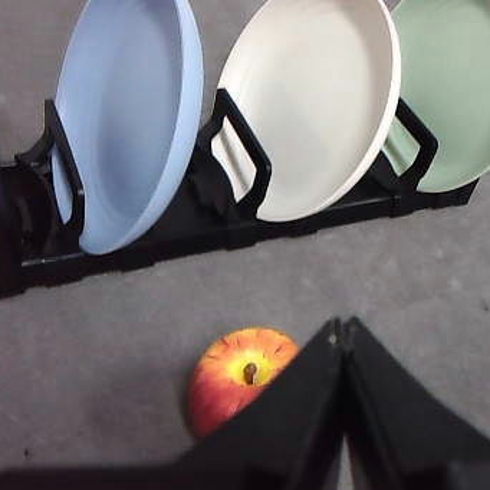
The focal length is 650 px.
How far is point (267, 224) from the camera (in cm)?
51.4
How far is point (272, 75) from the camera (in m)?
0.563
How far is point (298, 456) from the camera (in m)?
0.081
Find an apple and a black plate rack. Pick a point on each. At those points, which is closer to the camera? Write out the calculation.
Apple: at (234, 371), depth ≈ 36.0 cm
Black plate rack: at (36, 250), depth ≈ 44.3 cm
Depths: 36.0 < 44.3
Closer to the camera: apple
